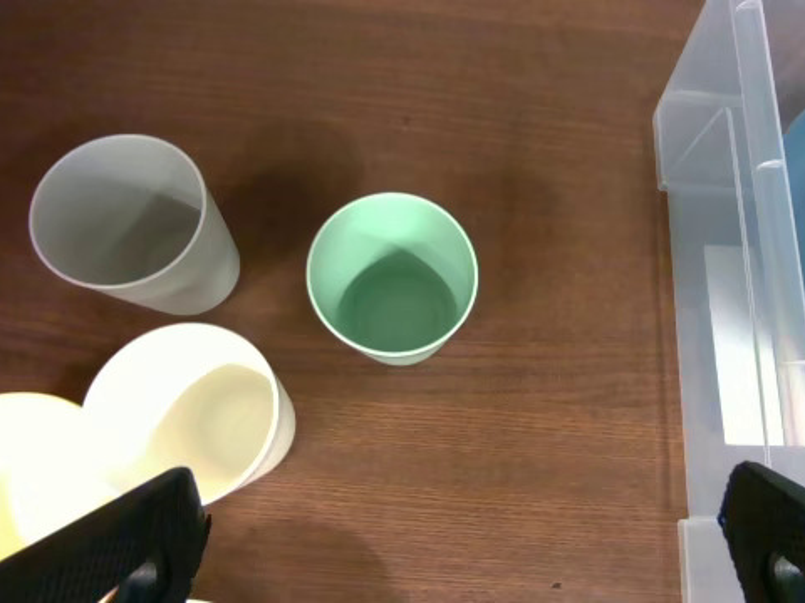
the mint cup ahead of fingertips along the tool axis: 224 mm.
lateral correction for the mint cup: Left.
